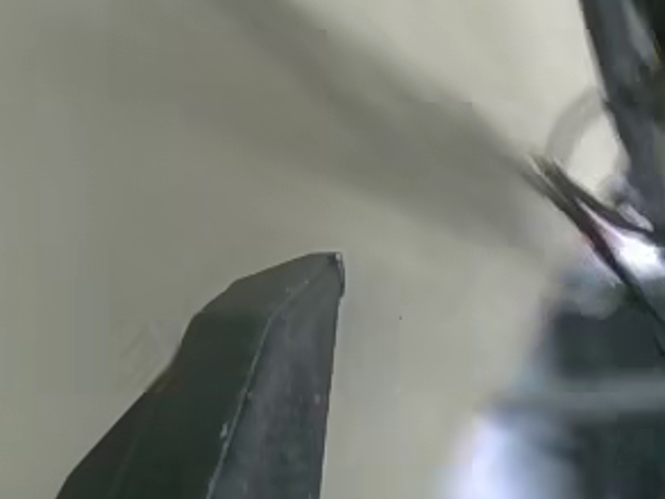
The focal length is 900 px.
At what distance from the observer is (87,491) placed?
0.222 feet

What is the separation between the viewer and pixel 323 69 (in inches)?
11.48

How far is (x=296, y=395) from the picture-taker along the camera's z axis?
0.084 m

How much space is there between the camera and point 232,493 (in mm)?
67

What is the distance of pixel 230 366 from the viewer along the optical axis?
0.074 metres

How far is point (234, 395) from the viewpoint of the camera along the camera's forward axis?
0.071m
